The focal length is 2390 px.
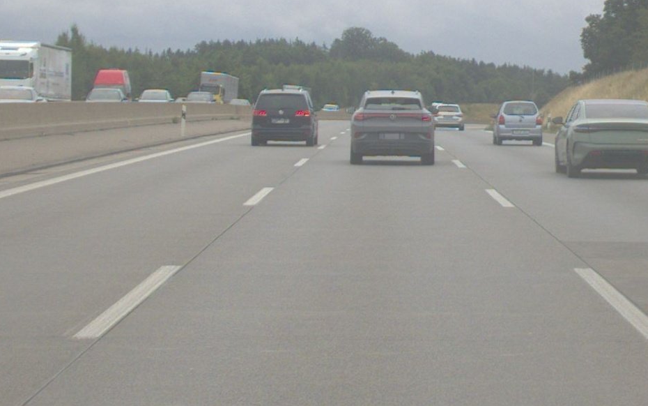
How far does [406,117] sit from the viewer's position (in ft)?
162

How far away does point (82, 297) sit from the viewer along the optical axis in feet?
56.9

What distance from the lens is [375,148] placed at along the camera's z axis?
49726mm

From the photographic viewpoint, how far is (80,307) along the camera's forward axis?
54.5ft

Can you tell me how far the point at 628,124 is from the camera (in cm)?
4210

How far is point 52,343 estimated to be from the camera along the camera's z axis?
561 inches

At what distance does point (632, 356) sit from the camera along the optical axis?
13.9 metres

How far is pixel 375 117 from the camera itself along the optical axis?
4976cm

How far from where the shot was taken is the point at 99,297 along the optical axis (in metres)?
17.3
